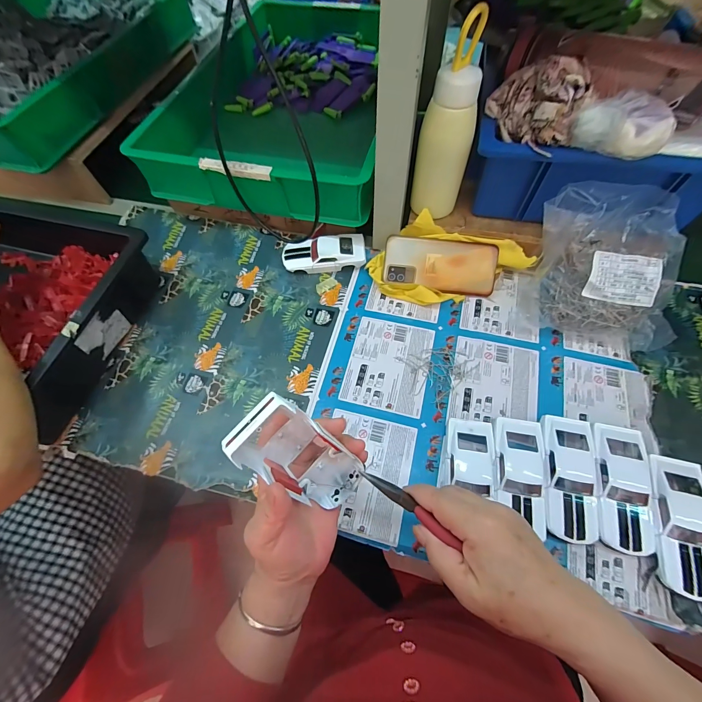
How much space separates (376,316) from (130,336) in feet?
1.20

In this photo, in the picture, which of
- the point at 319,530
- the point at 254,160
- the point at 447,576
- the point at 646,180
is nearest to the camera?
the point at 447,576

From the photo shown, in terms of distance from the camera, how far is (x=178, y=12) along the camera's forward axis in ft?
2.19

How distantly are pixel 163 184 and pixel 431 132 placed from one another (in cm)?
39.6

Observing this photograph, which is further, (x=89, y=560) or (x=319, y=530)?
(x=89, y=560)

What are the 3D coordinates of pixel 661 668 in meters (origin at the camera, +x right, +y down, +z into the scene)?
(0.189, 0.193, 0.200)

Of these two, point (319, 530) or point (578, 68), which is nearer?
point (319, 530)

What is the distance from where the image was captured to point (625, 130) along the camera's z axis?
34.2cm

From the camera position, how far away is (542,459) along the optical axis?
0.36m

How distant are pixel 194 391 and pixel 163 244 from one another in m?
0.28

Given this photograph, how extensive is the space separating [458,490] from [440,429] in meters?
0.14

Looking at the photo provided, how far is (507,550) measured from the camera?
0.731ft

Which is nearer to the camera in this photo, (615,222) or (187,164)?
(615,222)

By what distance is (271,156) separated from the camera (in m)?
0.56

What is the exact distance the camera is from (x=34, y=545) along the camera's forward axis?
44.8 centimetres

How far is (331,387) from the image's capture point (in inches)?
17.37

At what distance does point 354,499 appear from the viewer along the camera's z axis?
1.242 ft

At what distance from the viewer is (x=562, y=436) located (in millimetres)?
399

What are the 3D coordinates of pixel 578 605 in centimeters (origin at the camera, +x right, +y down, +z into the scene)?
(14.6, 16.4, 21.2)

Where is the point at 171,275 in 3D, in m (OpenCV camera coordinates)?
(-0.292, -0.123, 0.535)

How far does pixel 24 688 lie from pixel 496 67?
3.168ft

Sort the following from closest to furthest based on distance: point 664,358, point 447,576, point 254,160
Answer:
1. point 447,576
2. point 664,358
3. point 254,160

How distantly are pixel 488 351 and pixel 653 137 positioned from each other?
0.911ft
